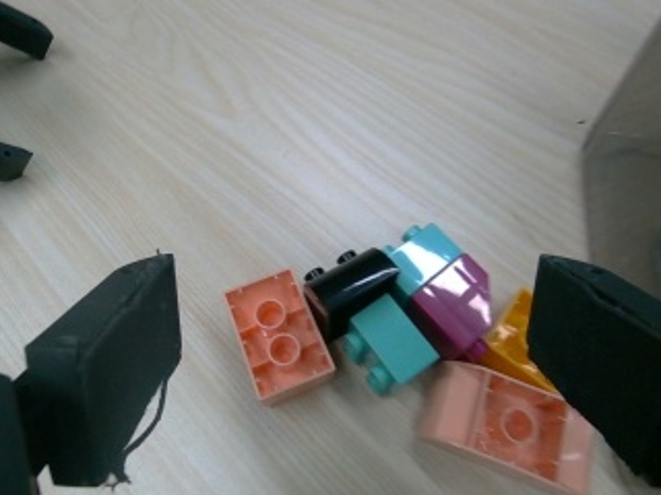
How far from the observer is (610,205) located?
0.237m

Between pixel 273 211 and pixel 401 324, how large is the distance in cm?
9.5

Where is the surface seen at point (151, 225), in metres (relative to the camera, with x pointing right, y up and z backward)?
(-0.092, 0.011, -0.228)

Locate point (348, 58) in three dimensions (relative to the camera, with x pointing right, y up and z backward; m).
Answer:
(0.011, 0.120, -0.284)

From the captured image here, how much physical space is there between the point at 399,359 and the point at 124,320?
11.8 centimetres

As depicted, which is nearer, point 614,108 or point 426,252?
point 426,252

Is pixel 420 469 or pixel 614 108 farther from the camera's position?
pixel 614 108

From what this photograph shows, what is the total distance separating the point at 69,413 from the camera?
62 millimetres

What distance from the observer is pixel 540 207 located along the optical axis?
237 mm

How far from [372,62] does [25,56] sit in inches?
8.84

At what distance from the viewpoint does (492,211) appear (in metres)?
0.235

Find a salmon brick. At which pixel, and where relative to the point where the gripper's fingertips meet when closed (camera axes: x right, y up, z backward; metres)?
(279, 339), offset (-0.026, -0.031, -0.069)

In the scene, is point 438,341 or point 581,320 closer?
point 581,320

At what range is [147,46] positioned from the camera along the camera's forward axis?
28.7cm

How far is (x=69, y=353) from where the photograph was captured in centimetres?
6.0

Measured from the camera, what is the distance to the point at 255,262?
0.220 metres

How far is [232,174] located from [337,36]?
4.90 inches

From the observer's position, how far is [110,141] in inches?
9.94
